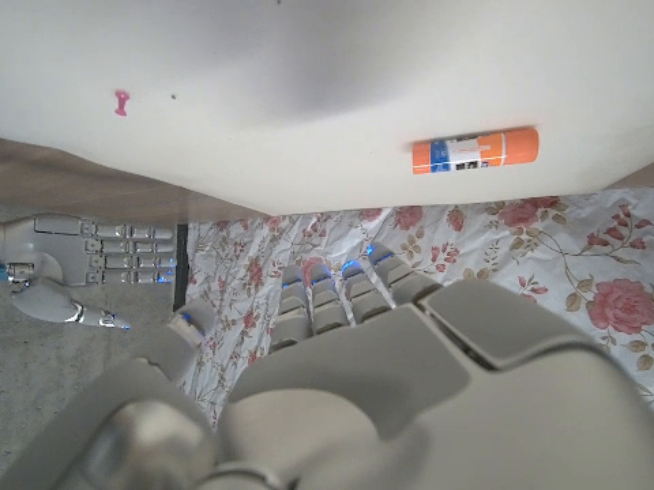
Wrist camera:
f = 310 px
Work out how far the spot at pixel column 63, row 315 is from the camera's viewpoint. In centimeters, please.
roughly 38.5 cm
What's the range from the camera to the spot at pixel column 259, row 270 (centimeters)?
roughly 86.2 cm
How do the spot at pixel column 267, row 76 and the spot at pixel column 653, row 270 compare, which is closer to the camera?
the spot at pixel column 267, row 76
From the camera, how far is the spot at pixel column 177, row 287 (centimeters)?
roughly 103.2 cm
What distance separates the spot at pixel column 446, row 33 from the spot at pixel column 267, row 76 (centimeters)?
roughly 10.7 cm
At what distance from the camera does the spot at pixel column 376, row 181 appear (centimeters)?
roughly 44.0 cm
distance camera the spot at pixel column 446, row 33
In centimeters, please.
roughly 16.4 cm
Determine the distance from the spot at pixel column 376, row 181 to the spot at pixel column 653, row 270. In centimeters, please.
roughly 45.7 cm
